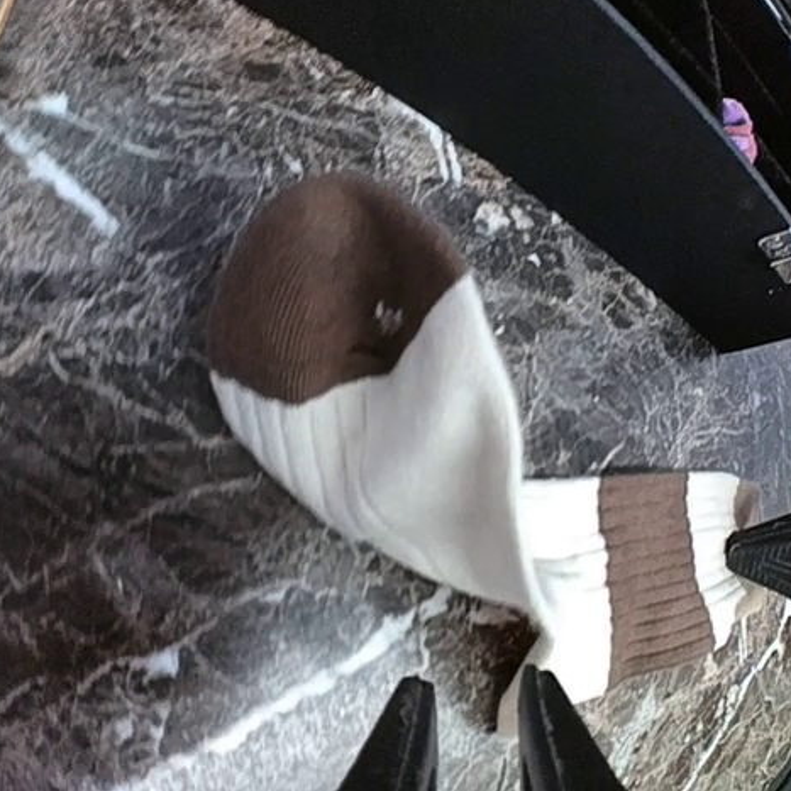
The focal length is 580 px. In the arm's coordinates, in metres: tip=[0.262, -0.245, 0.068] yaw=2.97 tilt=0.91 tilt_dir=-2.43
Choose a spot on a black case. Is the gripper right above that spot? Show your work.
Black case: pixel (586, 88)
Where the gripper would land: (327, 639)
Offset right in the picture ≈ 0.050 m
Offset up in the picture ≈ 0.156 m
Picture right, in the arm's axes = (cos(yaw), sin(yaw)) = (cos(2.97), sin(2.97)) = (-0.985, 0.171)
Picture up, in the arm's axes = (-sin(yaw), cos(yaw)) = (-0.171, -0.985)
Move = offset right · picture right + offset up · picture up = 0.050 · (-0.985, 0.171) + 0.156 · (-0.171, -0.985) = (-0.076, -0.145) m
New position = tip + move = (0.262, -0.245) + (-0.076, -0.145) = (0.186, -0.390) m
Distance to move = √((-0.076)² + (-0.145)²) = 0.164 m
Lined up (within 0.02 m)? 0.164 ≥ 0.02, so no
